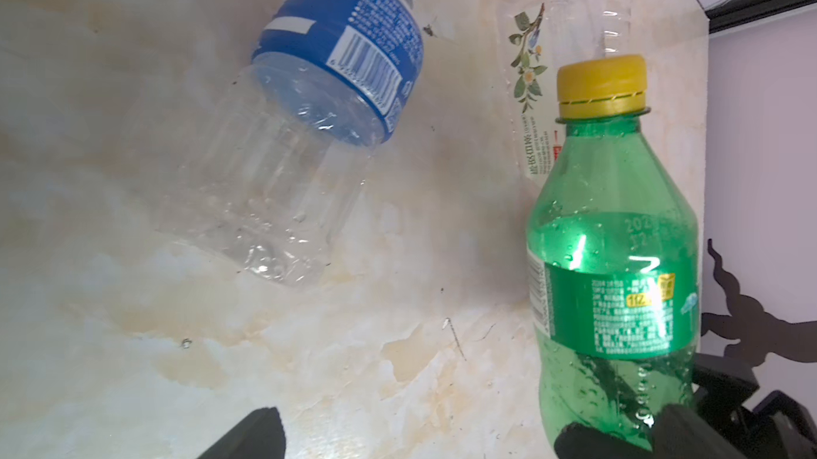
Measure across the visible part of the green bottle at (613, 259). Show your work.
True size ~ 12.8 cm
Opposite edges: (613, 57), (613, 435)
Size in the image = 435 - 57 = 378 px
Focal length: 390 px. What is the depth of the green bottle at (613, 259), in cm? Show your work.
Distance from the camera = focal length * true size / size in the image = 390 * 12.8 / 378 = 13.2 cm
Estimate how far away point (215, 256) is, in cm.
17.3
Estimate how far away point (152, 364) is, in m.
0.158
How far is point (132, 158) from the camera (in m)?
0.155
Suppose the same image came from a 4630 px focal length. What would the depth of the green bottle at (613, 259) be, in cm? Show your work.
Distance from the camera = focal length * true size / size in the image = 4630 * 12.8 / 378 = 156.8 cm
